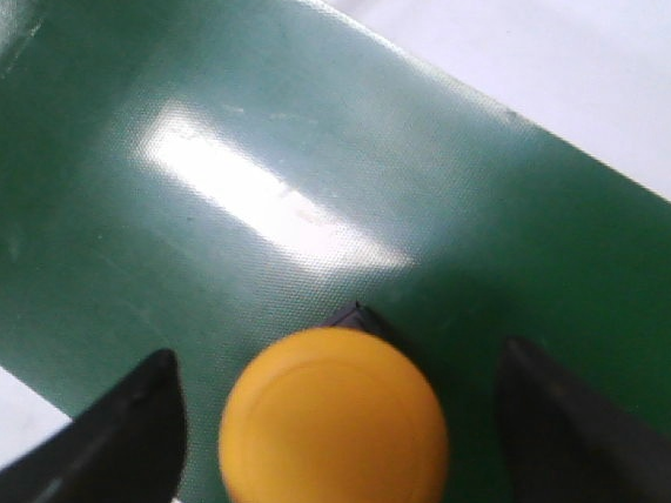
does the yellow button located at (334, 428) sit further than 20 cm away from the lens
Nope
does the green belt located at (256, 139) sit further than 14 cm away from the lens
Yep
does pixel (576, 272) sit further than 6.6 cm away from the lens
Yep
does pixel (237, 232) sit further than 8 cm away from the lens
Yep
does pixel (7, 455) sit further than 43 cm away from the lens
Nope
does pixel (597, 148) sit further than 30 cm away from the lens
Nope
